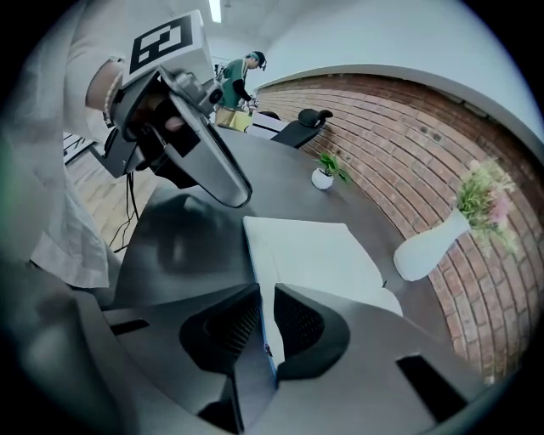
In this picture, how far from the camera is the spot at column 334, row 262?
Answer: 174 mm
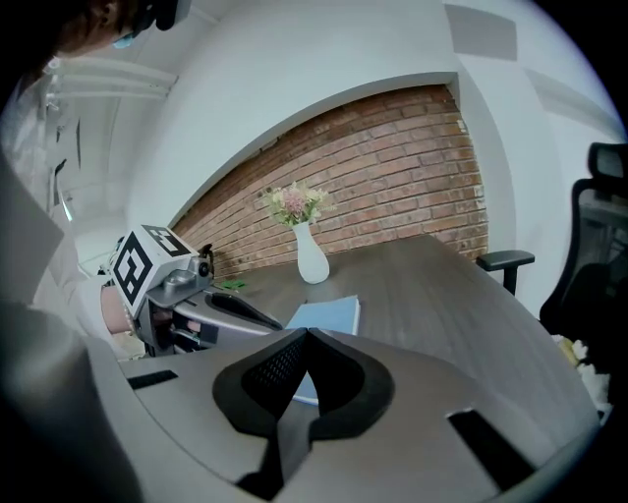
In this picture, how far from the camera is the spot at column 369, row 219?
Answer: 676 mm
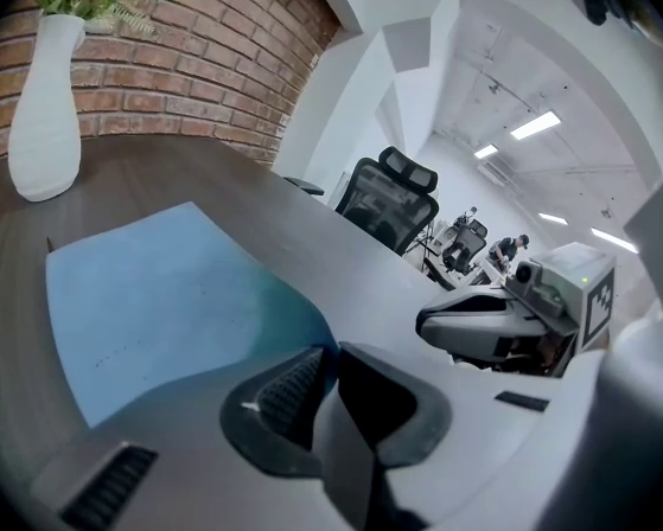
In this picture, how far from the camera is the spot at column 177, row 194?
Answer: 186 mm
